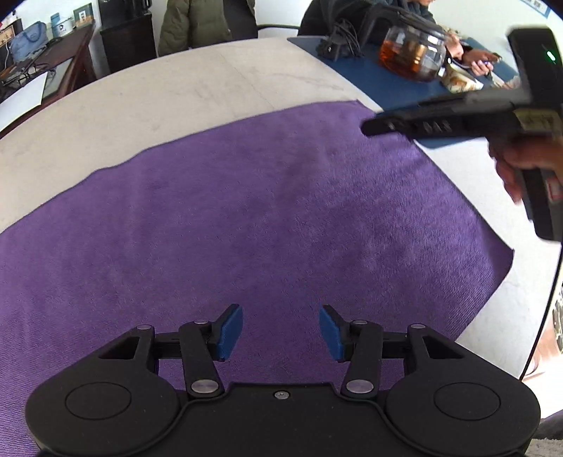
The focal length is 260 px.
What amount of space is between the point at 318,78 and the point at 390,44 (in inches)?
8.27

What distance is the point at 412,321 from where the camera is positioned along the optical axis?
185 mm

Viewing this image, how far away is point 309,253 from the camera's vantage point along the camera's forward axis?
7.95 inches

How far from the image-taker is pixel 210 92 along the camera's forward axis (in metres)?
0.299

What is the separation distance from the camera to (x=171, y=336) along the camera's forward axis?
91 mm

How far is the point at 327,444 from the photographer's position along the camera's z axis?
0.140 feet

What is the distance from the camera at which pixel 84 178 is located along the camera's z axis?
214mm

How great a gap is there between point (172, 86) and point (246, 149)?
0.190 metres

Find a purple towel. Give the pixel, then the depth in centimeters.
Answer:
[267, 225], 20.9 centimeters

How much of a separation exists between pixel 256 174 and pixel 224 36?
31.08 inches

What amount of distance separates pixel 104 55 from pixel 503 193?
1.910 metres

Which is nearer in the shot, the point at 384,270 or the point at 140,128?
the point at 384,270

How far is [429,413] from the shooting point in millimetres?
47

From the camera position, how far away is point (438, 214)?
240 mm

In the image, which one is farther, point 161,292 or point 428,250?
point 428,250

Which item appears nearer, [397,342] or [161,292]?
[397,342]

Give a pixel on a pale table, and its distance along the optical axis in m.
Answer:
[197, 88], 0.303 m

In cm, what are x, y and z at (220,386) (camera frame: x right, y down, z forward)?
(-1.7, 3.7, 6.1)

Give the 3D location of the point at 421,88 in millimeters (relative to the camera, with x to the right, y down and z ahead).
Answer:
(267, -307, 395)
